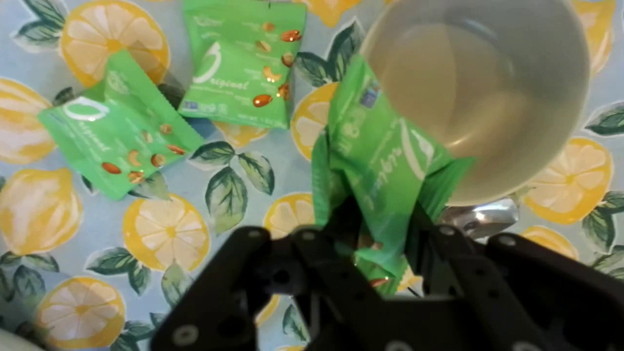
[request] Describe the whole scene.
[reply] A black gripper is holding a green snack packet next to a pale round bowl. More green packets with pictures of nuts lie to the left. Everything rests on a light blue surface printed with lemons and leaves.
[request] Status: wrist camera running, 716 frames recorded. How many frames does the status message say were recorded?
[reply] 716 frames
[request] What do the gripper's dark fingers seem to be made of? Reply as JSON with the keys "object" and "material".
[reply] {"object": "gripper fingers", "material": "plastic"}
[request] At what distance from the camera does the green packet seen at (378, 151) appear? Give it in cm.
[reply] 14.5
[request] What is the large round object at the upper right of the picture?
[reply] A pale bowl
